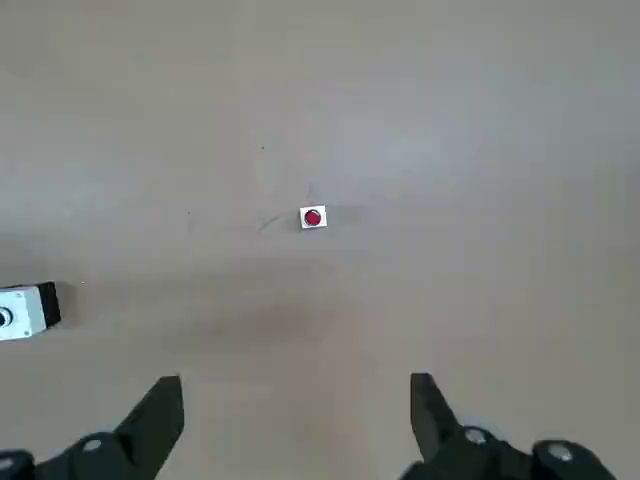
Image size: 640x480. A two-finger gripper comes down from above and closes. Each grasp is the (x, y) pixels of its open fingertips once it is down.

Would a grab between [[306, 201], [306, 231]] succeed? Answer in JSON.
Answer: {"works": true}

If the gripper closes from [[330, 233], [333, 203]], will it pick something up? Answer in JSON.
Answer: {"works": false, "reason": "slips"}

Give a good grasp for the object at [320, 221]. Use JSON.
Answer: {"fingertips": [[312, 200], [314, 232]]}

